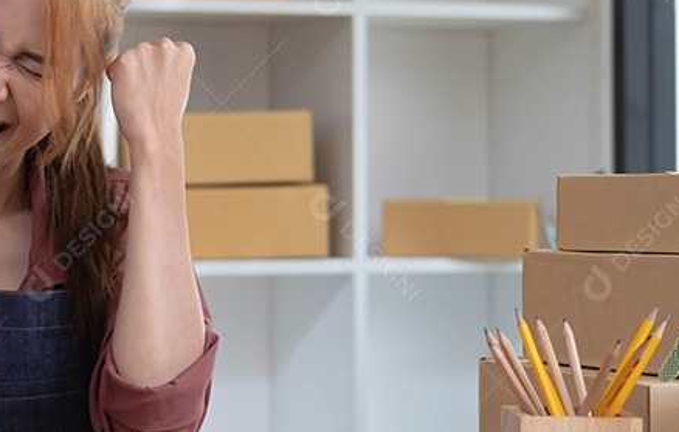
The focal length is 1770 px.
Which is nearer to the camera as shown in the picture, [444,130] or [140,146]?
[140,146]

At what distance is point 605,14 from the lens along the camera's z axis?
126 inches

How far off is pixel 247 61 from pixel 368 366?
63cm

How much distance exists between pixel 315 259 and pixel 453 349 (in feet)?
1.77

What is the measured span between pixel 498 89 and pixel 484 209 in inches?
17.3

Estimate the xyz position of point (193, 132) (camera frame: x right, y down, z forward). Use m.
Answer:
(-0.25, -0.14, 2.99)

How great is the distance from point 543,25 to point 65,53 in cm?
168

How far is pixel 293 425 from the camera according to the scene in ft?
11.0

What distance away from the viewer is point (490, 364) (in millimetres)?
1700

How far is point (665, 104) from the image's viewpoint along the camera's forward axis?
318 cm

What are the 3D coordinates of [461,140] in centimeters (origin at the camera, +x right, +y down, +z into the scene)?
(24, -15, 355)

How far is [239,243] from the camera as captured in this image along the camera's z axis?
3038mm

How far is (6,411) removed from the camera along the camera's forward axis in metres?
1.85

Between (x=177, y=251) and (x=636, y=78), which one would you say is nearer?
(x=177, y=251)

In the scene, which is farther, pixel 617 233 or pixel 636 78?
pixel 636 78

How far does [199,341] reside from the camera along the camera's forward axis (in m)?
1.82

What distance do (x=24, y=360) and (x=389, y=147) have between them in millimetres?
1725

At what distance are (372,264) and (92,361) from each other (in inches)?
49.2

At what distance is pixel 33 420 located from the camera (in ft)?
6.10

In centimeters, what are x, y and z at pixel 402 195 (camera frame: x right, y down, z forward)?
(12, -4, 351)

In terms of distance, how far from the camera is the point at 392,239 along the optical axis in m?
3.20
